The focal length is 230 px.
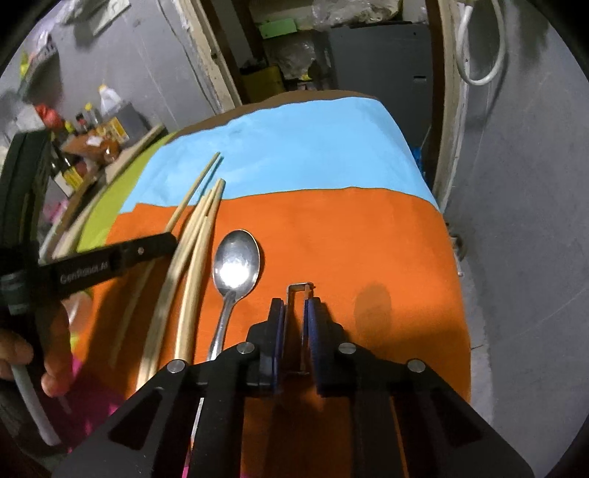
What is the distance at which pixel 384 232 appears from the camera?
5.31 inches

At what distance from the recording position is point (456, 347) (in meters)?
0.09

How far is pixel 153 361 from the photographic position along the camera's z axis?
0.12 metres

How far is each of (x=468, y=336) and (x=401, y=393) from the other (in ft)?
0.23

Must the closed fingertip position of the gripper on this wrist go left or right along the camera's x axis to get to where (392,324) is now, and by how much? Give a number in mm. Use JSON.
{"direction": "right", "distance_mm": 51}

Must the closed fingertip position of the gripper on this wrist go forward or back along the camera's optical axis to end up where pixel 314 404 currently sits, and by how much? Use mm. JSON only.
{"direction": "back", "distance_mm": 38}

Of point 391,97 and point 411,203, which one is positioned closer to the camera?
point 411,203

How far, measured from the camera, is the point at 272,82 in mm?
1258

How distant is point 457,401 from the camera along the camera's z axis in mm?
44

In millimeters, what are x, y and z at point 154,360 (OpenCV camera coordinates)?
(-96, 80, 122)

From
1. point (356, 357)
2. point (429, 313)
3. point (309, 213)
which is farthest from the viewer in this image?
point (309, 213)

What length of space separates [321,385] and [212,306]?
9.8 centimetres

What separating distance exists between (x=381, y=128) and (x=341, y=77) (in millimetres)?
805

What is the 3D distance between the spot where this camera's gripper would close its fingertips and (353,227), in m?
0.06

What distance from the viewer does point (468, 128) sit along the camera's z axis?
1.672ft

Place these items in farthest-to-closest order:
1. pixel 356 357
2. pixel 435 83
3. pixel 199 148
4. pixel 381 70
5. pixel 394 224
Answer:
pixel 381 70 → pixel 435 83 → pixel 199 148 → pixel 394 224 → pixel 356 357

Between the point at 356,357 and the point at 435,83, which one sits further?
the point at 435,83

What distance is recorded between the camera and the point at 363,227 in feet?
0.46

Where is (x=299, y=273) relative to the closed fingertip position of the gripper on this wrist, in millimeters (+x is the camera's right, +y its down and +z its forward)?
(3, -20, 7)

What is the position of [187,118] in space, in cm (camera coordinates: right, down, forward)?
(-33.3, -40.5, 57.9)

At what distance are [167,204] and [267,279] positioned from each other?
158 mm

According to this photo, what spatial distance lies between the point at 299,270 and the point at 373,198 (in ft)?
0.24

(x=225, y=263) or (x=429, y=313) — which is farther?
(x=225, y=263)

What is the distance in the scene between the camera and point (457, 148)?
0.59 metres

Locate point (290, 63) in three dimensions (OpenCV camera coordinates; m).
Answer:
(-0.016, -1.416, 1.331)

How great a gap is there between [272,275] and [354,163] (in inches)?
4.39

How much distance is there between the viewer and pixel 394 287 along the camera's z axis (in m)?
0.12
